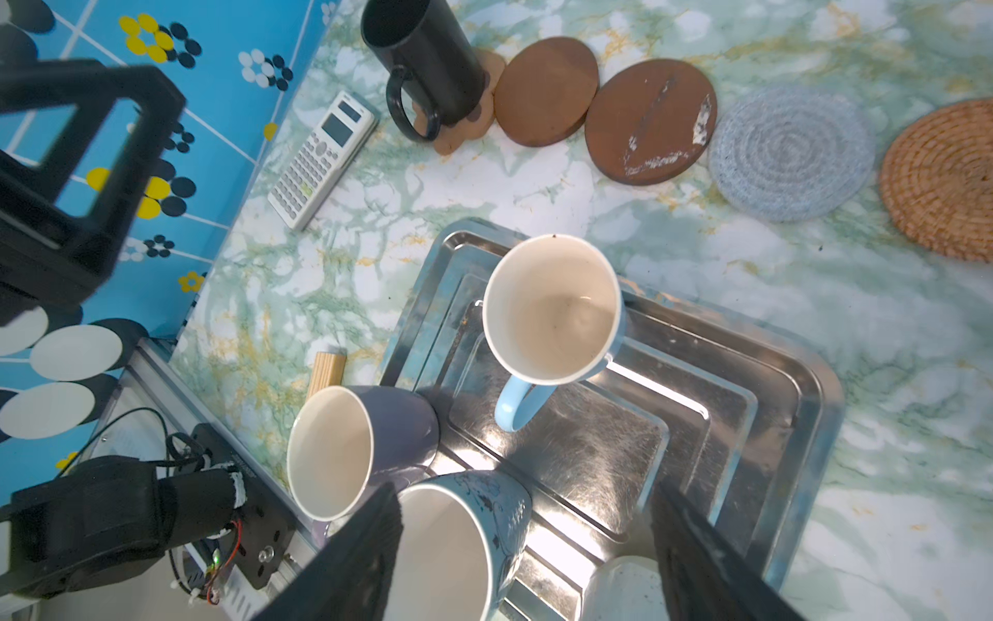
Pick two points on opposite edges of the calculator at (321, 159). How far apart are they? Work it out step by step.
Physical size ≈ 17.1 cm
Opposite edges: (281, 218), (361, 103)
Apparent size = √((361 − 281)² + (218 − 103)²) = 140 px
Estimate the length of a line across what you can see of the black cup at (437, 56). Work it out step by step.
Physical size ≈ 8.1 cm
Opposite edges: (390, 74), (469, 44)
Apparent size = √((469 − 390)² + (74 − 44)²) = 85 px
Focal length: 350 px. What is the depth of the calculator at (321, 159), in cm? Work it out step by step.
Depth = focal length × physical size ÷ apparent size = 350 × 17.1 ÷ 140 = 42.8 cm
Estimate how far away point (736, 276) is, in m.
0.27
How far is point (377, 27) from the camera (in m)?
0.33
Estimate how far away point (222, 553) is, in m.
0.37
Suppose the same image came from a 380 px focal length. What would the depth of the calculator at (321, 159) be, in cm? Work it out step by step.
Depth = focal length × physical size ÷ apparent size = 380 × 17.1 ÷ 140 = 46.4 cm
